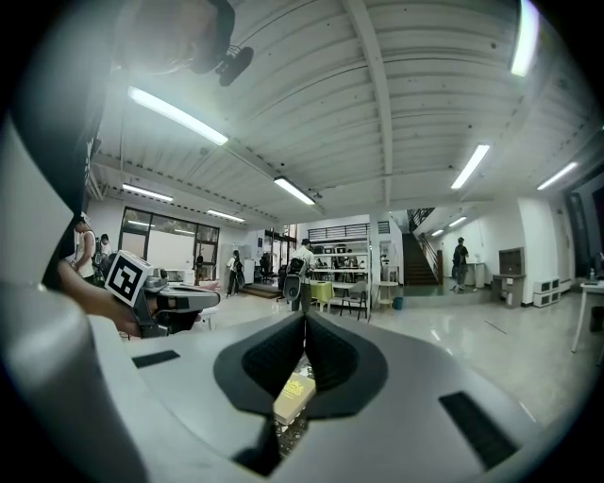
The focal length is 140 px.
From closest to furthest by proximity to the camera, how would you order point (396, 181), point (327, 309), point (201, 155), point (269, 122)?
point (269, 122)
point (201, 155)
point (396, 181)
point (327, 309)

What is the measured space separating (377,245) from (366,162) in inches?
85.23

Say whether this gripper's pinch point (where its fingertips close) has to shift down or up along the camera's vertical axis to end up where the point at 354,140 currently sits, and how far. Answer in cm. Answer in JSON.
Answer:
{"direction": "up", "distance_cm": 150.0}

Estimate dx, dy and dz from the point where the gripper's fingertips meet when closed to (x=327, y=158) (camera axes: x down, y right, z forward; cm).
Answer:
(-144.3, 37.1, 203.1)

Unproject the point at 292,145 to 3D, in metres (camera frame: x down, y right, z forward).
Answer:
(-1.431, -0.201, 1.851)

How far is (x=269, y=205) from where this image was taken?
13.276ft

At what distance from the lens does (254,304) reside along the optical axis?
3.733 metres

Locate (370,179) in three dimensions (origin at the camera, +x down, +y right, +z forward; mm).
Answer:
(-1132, 1147, 2292)

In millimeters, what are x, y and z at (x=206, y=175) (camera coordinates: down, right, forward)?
(-1368, -2019, 2396)

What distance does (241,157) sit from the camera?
1786mm

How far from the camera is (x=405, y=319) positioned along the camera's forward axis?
232.9 cm

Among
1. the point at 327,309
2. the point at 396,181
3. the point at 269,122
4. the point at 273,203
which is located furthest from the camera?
the point at 273,203

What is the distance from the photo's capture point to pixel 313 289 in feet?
9.202

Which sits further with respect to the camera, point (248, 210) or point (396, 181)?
point (248, 210)

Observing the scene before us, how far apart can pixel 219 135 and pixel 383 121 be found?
1.772 m

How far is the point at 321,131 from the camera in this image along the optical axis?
5.222 feet

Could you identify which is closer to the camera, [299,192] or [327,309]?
[299,192]

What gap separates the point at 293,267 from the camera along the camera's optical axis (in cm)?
250.0

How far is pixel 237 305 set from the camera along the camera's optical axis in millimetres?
3511

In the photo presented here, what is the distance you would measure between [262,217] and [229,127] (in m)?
3.358

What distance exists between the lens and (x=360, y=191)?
3.142 meters

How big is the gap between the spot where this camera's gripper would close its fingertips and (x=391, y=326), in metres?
2.943

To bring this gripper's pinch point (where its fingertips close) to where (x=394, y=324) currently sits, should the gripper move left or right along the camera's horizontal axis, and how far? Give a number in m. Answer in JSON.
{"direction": "right", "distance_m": 1.682}

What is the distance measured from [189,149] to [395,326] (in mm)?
4591

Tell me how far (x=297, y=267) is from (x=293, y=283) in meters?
0.294

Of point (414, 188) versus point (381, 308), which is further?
point (381, 308)

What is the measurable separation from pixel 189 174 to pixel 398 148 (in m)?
3.816
